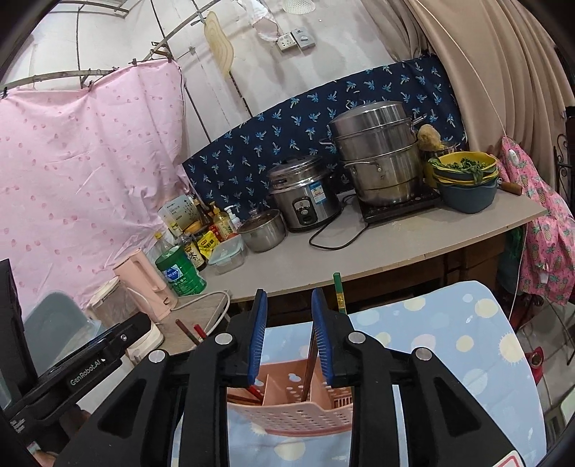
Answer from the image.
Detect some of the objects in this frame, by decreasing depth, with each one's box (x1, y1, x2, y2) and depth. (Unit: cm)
small metal saucepan: [238, 209, 286, 253], 83.5 cm
clear plastic container: [208, 235, 247, 274], 80.6 cm
silver rice cooker: [268, 156, 341, 232], 78.0 cm
green canister: [155, 246, 206, 296], 70.4 cm
stainless steel steamer pot: [327, 102, 424, 206], 56.5 cm
pink plastic basket: [230, 359, 353, 437], 20.2 cm

